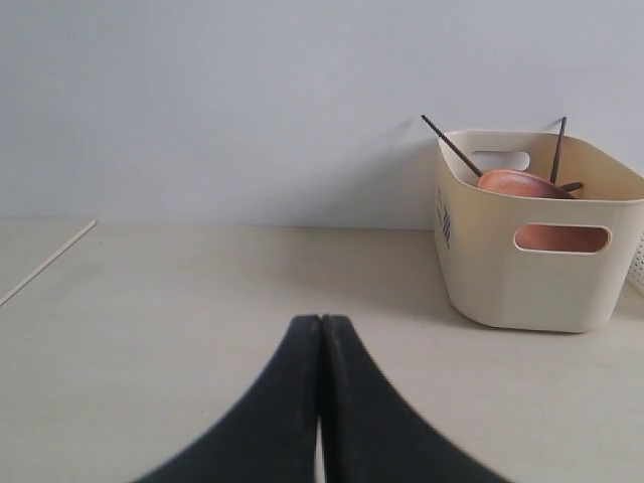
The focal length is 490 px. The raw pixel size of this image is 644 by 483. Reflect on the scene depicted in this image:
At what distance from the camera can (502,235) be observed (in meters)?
0.439

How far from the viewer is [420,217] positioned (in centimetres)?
67.8

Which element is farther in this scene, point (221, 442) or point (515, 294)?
point (515, 294)

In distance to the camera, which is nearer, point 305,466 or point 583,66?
point 305,466

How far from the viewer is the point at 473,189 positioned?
443 mm

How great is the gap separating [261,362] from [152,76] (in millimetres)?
384

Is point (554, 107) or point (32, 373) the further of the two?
point (554, 107)

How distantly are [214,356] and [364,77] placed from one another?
1.197ft

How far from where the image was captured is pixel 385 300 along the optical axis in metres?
0.526

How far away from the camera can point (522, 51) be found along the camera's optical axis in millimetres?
580

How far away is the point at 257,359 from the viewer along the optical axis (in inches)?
17.33

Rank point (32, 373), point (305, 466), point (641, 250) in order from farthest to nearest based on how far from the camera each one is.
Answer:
point (641, 250) → point (32, 373) → point (305, 466)

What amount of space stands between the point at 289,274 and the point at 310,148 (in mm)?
172

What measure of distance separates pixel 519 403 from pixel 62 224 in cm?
62.1

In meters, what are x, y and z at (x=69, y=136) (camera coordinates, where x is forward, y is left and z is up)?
(0.657, 0.329, 0.109)

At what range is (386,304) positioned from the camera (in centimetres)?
52.0

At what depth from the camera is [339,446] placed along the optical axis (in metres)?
0.069

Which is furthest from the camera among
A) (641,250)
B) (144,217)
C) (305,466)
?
(144,217)

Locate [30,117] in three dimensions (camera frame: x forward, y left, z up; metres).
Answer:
(0.648, 0.375, 0.132)

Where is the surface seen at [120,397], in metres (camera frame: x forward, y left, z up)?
(0.400, 0.160, -0.143)

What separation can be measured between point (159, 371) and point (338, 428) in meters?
0.393

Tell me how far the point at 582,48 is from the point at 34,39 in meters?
0.648

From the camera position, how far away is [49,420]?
37.8 centimetres
